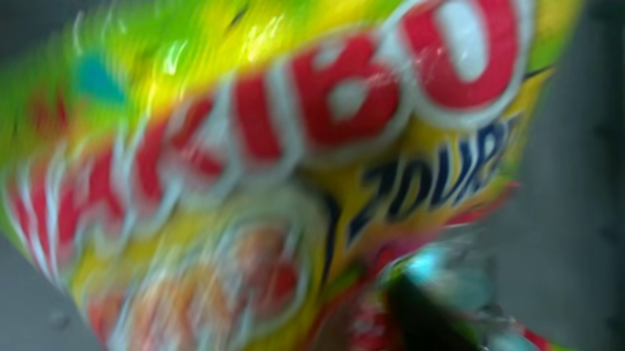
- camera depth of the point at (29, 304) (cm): 9.1
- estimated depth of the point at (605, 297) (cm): 10.9
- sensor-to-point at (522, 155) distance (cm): 10.8
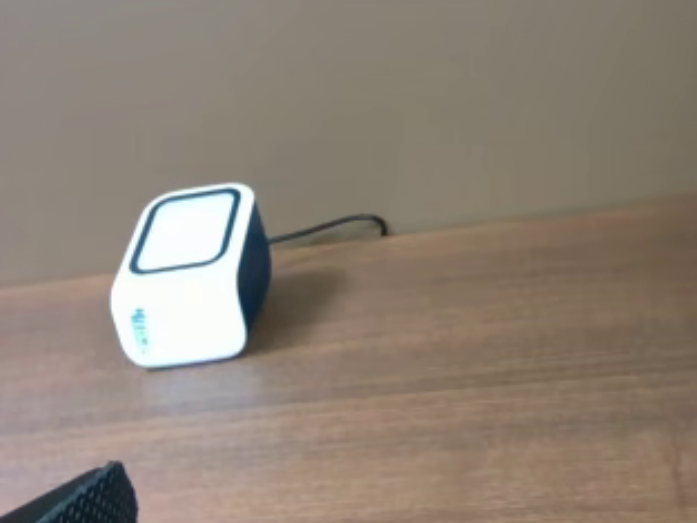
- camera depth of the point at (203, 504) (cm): 39.7
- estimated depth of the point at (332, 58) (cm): 58.8
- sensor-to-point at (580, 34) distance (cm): 54.0
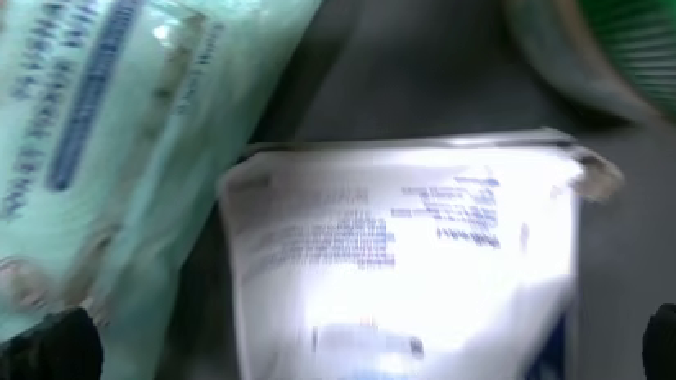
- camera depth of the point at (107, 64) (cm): 11.1
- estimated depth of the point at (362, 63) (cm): 13.2
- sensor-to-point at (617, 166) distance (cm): 12.6
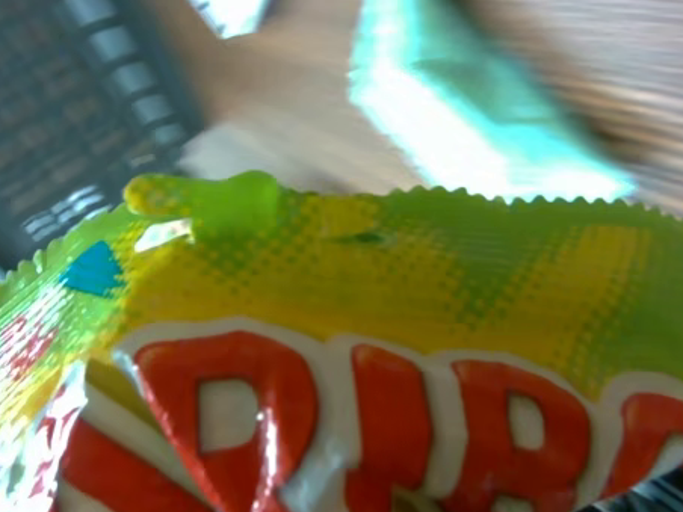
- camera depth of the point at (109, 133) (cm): 49.8
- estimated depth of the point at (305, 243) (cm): 7.2
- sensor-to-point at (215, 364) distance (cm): 6.1
